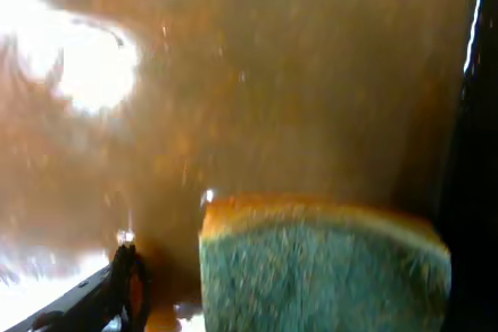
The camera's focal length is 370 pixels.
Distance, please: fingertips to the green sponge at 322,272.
1.6 cm
